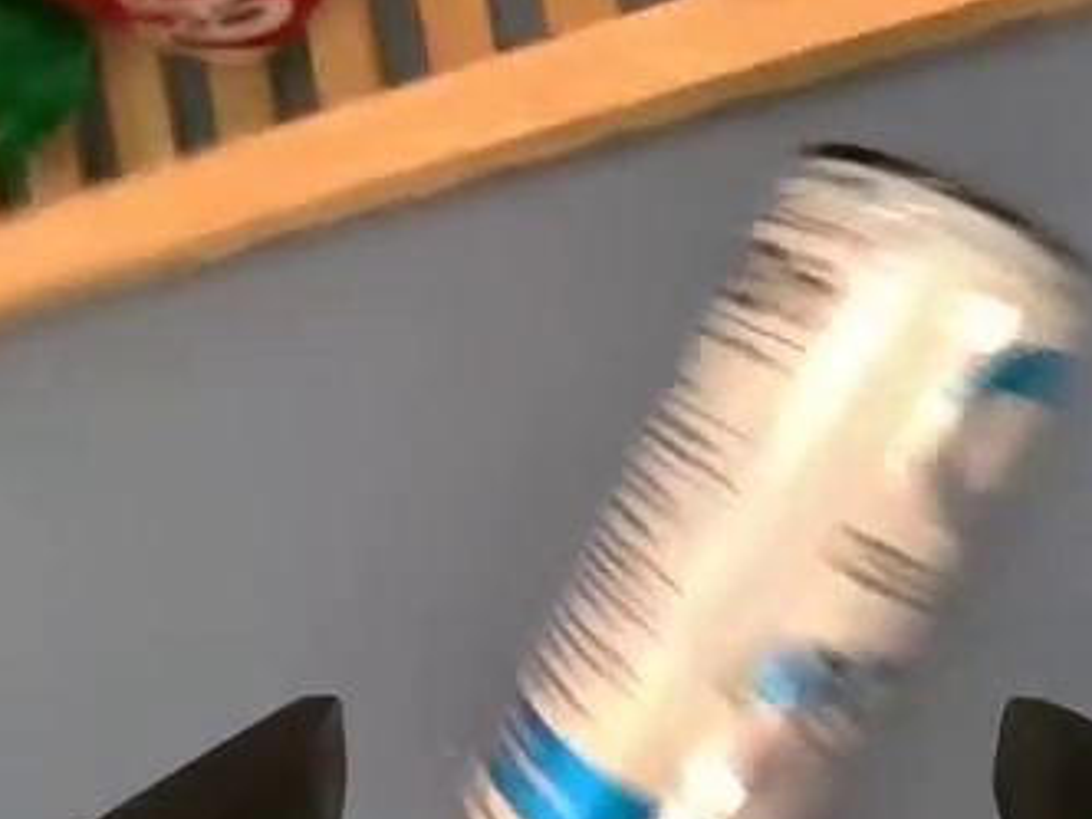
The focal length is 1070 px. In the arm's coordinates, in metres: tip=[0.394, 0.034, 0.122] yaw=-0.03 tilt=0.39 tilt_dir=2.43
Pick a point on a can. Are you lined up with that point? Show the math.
Can: pixel (856, 406)
Spot straight below the gripper: (772, 640)
Offset right in the image ~ 0.012 m
Offset up in the image ~ 0.037 m
Image right, in the arm's axes = (cos(yaw), sin(yaw)) = (cos(-0.03), sin(-0.03)) = (1.000, -0.030)
Image up, in the arm's axes = (-sin(yaw), cos(yaw)) = (0.030, 1.000)
Move = offset right * image right + offset up * image up = 0.012 * (1.000, -0.030) + 0.037 * (0.030, 1.000) = (0.013, 0.037) m
New position = tip + move = (0.394, 0.034) + (0.013, 0.037) = (0.407, 0.071) m
Distance to move = sqrt(0.013**2 + 0.037**2) = 0.039 m
Lined up (within 0.02 m)? 0.039 >= 0.02, so no
